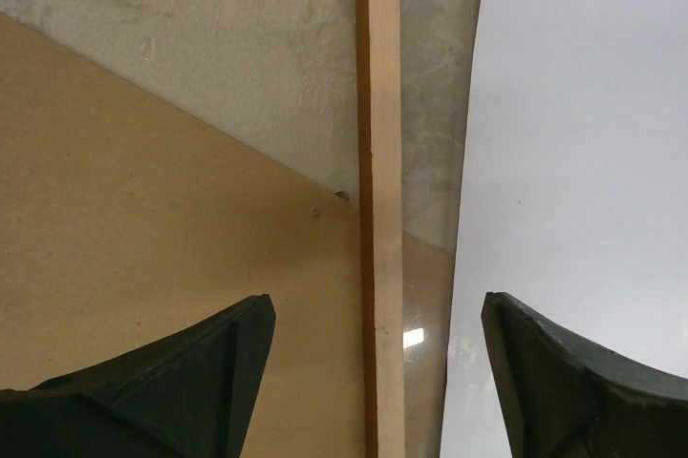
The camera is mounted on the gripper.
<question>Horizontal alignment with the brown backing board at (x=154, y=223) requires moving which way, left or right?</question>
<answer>left</answer>
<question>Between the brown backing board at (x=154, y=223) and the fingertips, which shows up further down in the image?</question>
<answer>the fingertips</answer>
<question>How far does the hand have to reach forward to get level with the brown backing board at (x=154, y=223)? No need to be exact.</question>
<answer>4 cm</answer>
